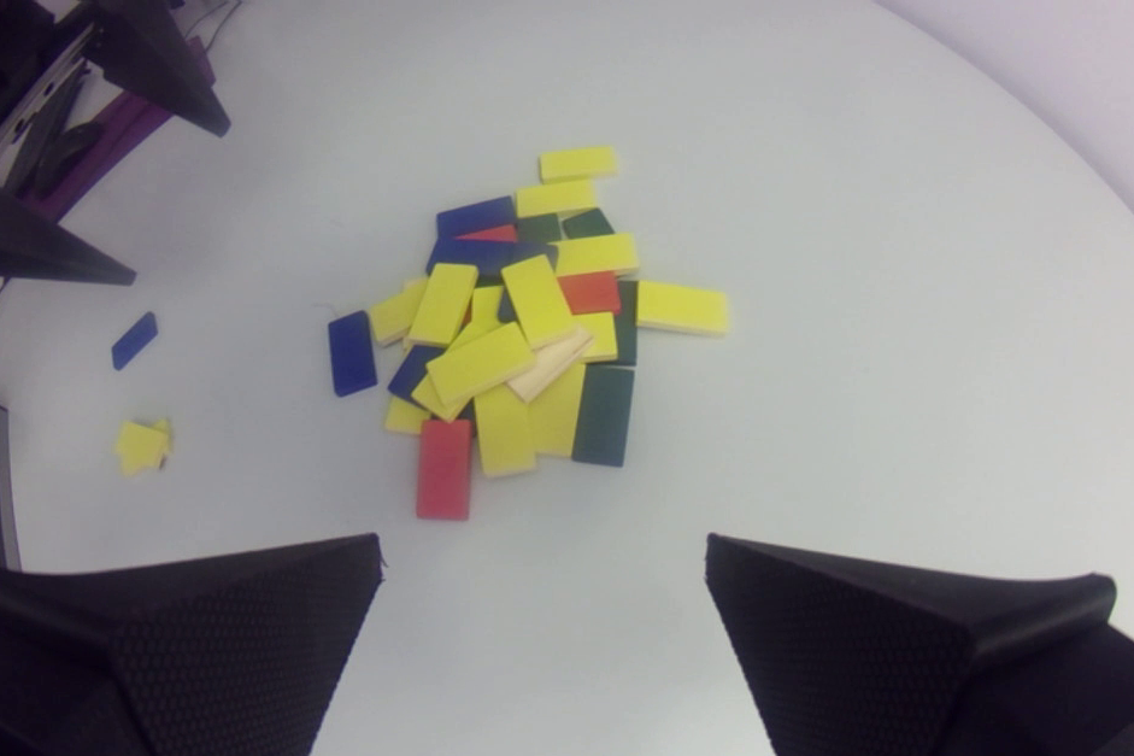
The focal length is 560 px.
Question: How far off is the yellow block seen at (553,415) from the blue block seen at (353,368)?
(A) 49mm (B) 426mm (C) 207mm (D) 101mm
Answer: (D)

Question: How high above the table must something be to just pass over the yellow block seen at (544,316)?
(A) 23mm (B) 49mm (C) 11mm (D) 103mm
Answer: (A)

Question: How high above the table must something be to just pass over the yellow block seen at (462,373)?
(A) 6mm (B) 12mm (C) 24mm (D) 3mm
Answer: (C)

